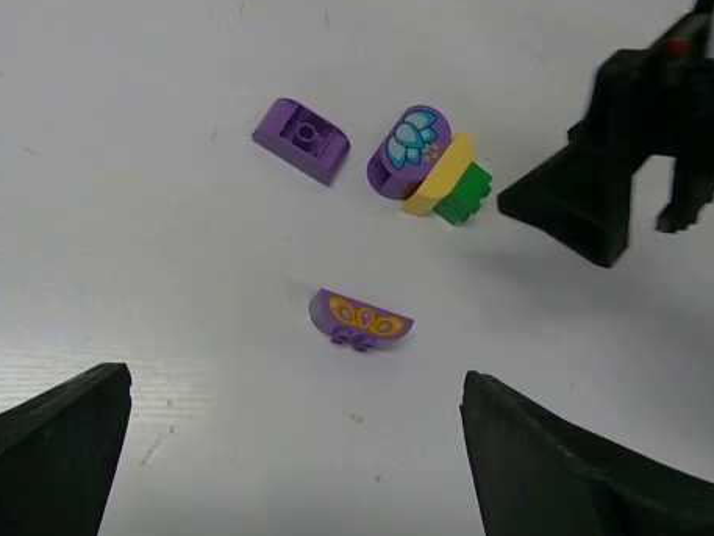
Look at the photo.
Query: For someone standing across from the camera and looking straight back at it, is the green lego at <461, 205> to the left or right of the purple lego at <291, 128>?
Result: left
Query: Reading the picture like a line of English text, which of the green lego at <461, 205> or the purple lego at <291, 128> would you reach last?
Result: the green lego
